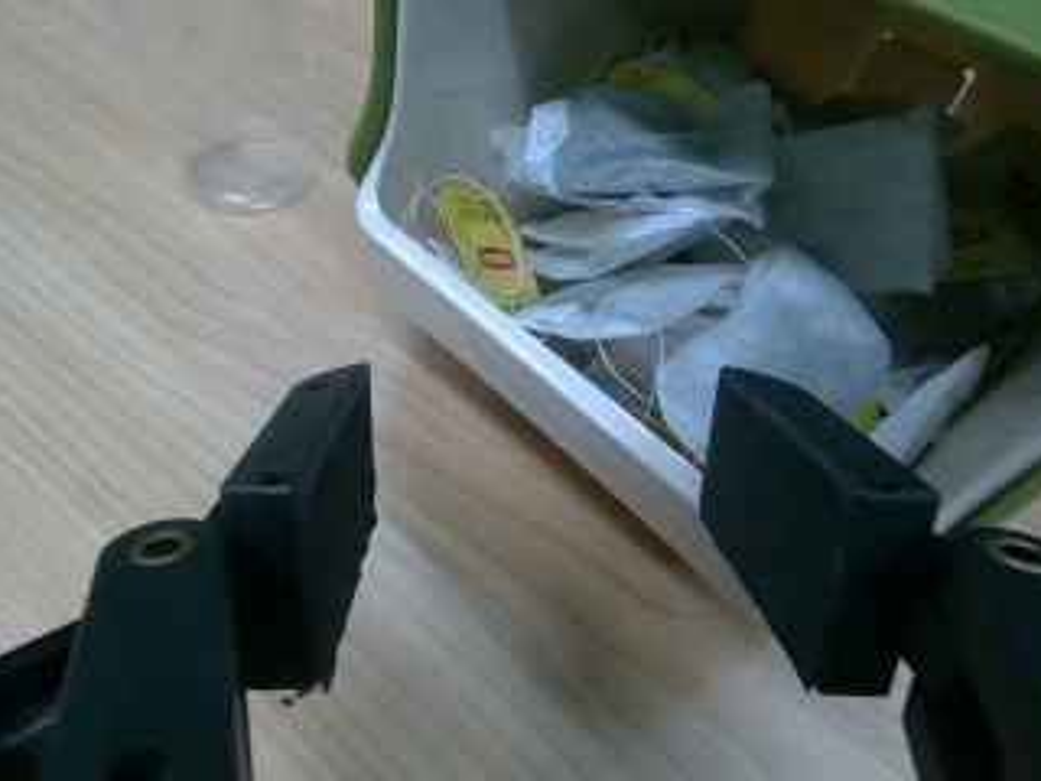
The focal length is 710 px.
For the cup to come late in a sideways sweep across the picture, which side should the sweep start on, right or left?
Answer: right
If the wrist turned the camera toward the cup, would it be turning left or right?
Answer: left
